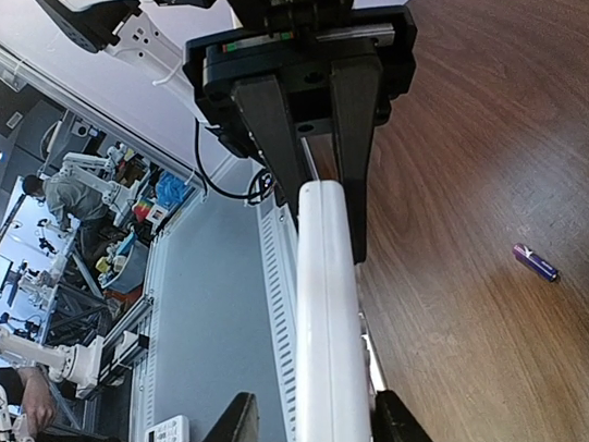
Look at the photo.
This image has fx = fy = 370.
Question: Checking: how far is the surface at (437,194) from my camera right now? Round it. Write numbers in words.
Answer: Thirty-five centimetres.

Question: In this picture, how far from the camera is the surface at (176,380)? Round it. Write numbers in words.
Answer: Fifty-six centimetres.

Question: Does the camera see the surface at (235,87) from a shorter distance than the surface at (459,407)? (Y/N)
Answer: Y.

